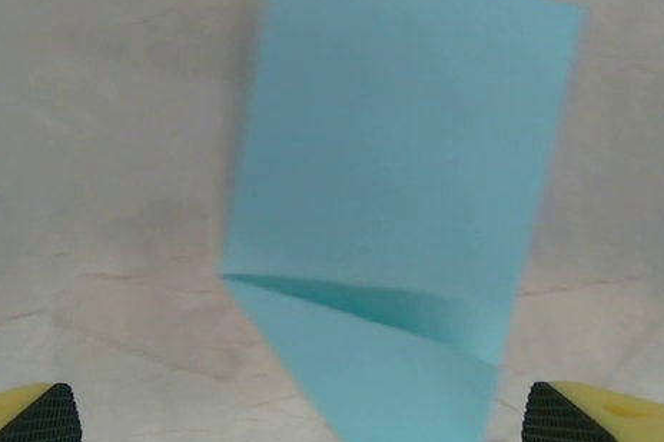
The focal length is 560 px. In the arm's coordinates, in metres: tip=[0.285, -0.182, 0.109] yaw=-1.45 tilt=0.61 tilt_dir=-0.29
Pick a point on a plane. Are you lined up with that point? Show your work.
Plane: at (395, 170)
Going straight down, the gripper lands at: (222, 336)
Error right in the picture ≈ 0.059 m
Error up in the picture ≈ 0.054 m
Picture right, in the arm's axes = (cos(yaw), sin(yaw)) = (cos(-1.45), sin(-1.45)) = (0.121, -0.993)
Picture up, in the arm's axes = (-sin(yaw), cos(yaw)) = (0.993, 0.121)
Move = error right * picture right + error up * picture up = 0.059 * (0.121, -0.993) + 0.054 * (0.993, 0.121) = (0.061, -0.052) m
New position = tip + move = (0.285, -0.182) + (0.061, -0.052) = (0.346, -0.234) m
Distance to move = sqrt(0.061^2 + (-0.052)^2) = 0.080 m
Lined up (within 0.02 m)? 0.080 >= 0.02, so no
